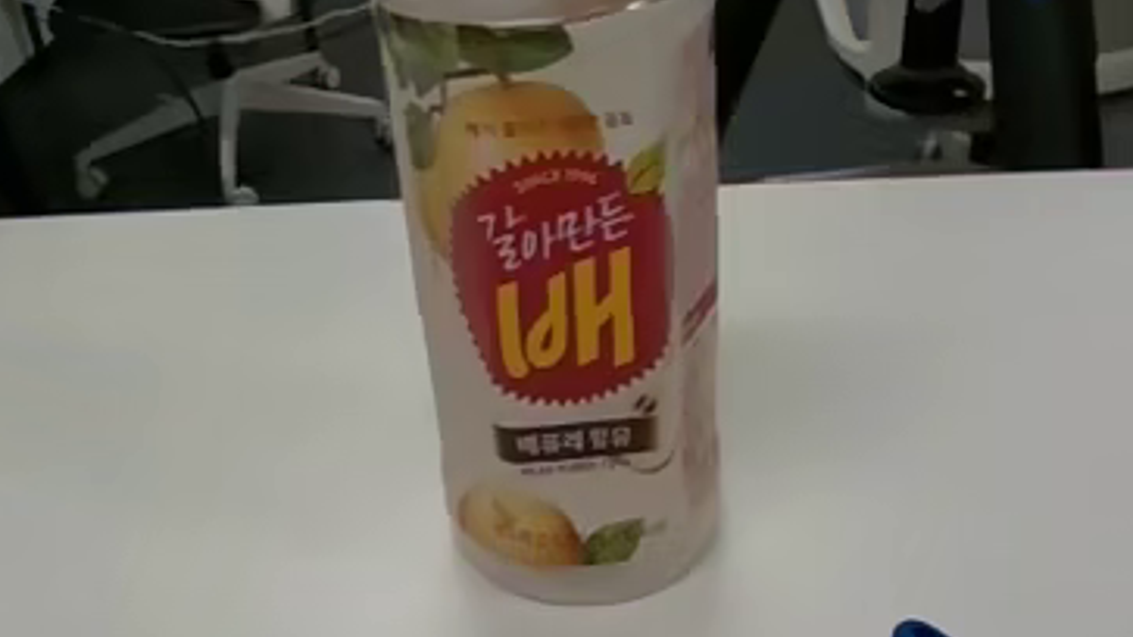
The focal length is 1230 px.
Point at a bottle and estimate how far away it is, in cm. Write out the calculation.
Position in the image: (557, 135)
Opposite edges: (390, 108), (713, 72)
Apparent size = √((713 − 390)² + (108 − 72)²) = 325 px
True size ≈ 6.4 cm
Distance = focal length × true size ÷ apparent size = 1230 × 6.4 ÷ 325 = 24.2 cm
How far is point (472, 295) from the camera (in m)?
0.251
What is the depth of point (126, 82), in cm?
313.7
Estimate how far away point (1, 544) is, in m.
0.332
